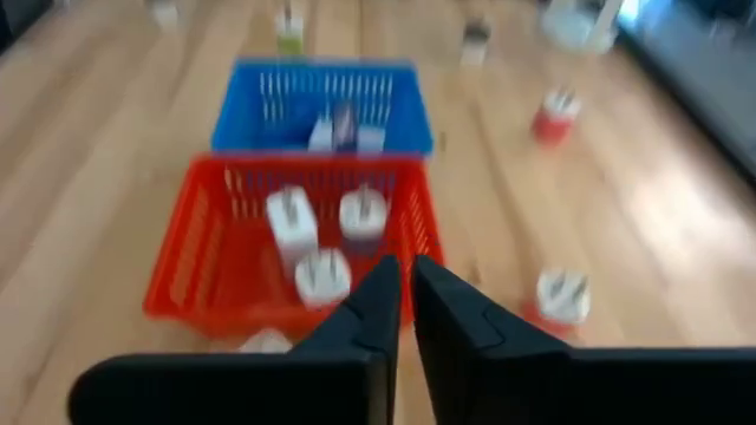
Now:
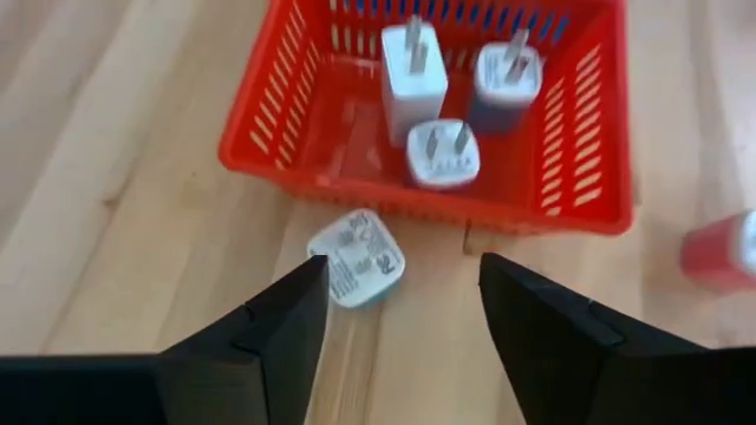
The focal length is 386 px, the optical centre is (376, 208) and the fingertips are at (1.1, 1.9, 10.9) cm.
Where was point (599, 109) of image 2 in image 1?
[423, 227]
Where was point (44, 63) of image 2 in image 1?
out of view
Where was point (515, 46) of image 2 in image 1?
[361, 195]
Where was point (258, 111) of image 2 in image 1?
[176, 269]
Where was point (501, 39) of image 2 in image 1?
[354, 190]
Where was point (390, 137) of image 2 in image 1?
[284, 273]
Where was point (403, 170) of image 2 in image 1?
[294, 294]
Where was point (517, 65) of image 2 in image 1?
[364, 208]
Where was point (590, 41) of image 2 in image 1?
[411, 184]
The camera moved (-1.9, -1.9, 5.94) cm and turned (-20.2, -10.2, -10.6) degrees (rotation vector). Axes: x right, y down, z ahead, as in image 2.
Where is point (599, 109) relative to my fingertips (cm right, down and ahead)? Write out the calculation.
Match in image 1: (423, 227)
Lens distortion: small
Without the rotation = (423, 227) rotated by (20.2, 10.2, 10.6) degrees = (508, 102)
Disparity in x = 508 - 599 = -91 px
Pixels from centre = 508 - 376 = 132 px
Depth = (focal length · move right - pixels from centre · move ahead) / disparity = (386 · (-1.9) - 132 · 5.94) / (-91) = (-733.4 - 784.08) / (-91) = -1517.48 / (-91) = 16.7 cm
Right of the camera ≈ 9.8 cm
Down from the camera ≈ -4.3 cm
Offset = (right, down, depth) - fingertips = (9.8, -4.3, 16.7) - (1.1, 1.9, 10.9) = (8.7, -6.2, 5.8) cm
Is that point where the fingertips would close? no
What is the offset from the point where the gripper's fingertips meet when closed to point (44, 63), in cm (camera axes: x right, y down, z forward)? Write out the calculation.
Match in image 1: out of view, so can't triangulate
Depth ≈ 22.5 cm
Right of the camera ≈ -19.6 cm
Down from the camera ≈ -8.6 cm
Offset = (right, down, depth) - fingertips = (-19.6, -8.6, 22.5) - (1.1, 1.9, 10.9) = (-20.7, -10.5, 11.6) cm
Is that point where the fingertips would close? no
